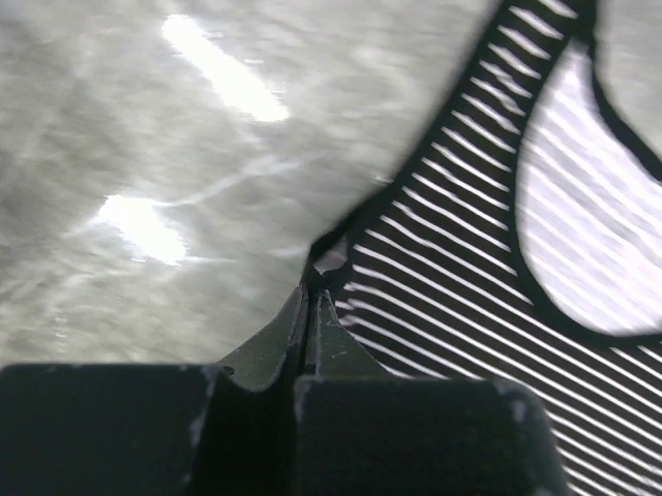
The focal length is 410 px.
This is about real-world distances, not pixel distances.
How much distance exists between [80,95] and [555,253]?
261 millimetres

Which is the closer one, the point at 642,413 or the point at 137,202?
the point at 137,202

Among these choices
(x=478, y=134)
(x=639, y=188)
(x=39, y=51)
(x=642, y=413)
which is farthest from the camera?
(x=642, y=413)

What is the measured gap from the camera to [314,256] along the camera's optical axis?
0.702 ft

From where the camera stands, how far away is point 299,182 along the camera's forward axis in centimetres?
20.4

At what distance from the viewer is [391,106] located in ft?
0.66

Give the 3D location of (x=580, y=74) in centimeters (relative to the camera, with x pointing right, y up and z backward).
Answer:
(13.2, 9.2, -21.0)

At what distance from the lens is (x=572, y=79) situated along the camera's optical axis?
0.21 metres

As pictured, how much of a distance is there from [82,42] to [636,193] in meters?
0.30

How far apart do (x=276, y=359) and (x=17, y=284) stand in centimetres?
18.4

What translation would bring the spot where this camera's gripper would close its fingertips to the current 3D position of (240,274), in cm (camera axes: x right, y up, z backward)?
(-4.1, 0.5, -6.3)

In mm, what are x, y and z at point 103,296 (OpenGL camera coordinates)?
(-115, -23, -205)

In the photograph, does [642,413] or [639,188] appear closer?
[639,188]

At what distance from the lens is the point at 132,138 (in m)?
0.19

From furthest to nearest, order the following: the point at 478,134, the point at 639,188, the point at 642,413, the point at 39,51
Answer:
the point at 642,413 > the point at 639,188 > the point at 478,134 > the point at 39,51

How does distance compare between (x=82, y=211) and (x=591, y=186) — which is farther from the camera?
(x=591, y=186)

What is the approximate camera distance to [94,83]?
7.12 inches

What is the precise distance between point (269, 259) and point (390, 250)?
65mm

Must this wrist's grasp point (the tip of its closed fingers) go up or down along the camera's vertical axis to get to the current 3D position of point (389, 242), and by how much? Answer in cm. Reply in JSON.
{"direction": "up", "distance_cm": 2.2}

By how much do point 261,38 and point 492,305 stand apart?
18.9cm

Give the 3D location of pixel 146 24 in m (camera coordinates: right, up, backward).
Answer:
(-0.081, 0.101, -0.178)

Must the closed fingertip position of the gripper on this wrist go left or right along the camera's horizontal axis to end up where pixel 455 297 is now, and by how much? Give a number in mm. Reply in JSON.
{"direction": "right", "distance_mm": 78}

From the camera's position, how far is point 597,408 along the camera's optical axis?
26.9 cm

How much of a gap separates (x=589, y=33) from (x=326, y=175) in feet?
0.50

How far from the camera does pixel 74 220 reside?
0.19 metres

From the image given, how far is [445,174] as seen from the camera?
0.21m

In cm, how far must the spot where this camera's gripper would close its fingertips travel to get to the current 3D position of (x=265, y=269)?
7.0
